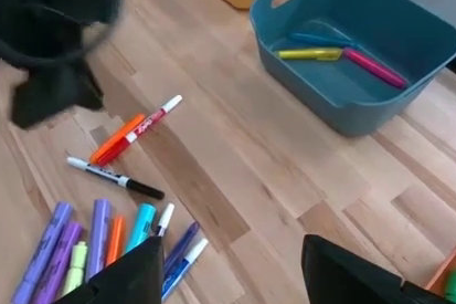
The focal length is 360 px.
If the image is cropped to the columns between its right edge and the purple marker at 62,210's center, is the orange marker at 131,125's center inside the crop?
yes
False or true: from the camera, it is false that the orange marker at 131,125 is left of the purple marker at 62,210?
true
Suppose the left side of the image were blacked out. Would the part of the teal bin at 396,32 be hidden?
no
